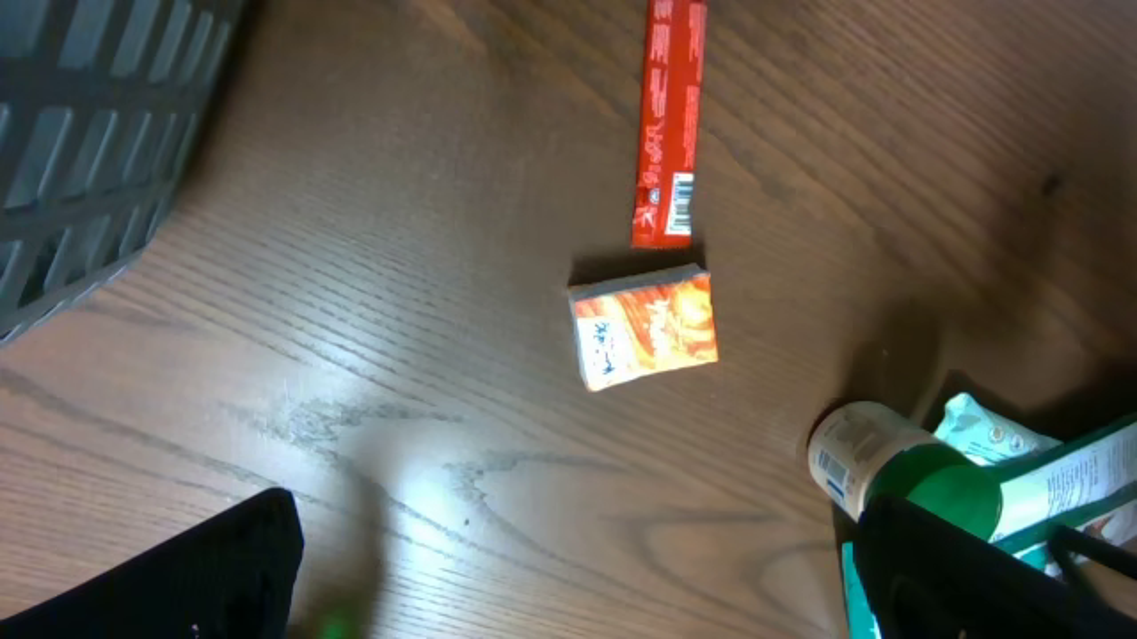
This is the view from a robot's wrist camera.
(1) Exceeds 30 millimeters in width: the small orange box near (642,316)? Format: JSON
Solution: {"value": true}
(2) what is distance of the green lid to the camera
I need it in millimeters. Format: JSON
Solution: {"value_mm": 292}
(3) Say the depth of the small orange box near (642,316). I need it in millimeters. Format: JSON
Solution: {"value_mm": 295}
(4) Please report the distance between the lens and the bottle. I need it in millimeters. Format: JSON
Solution: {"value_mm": 319}
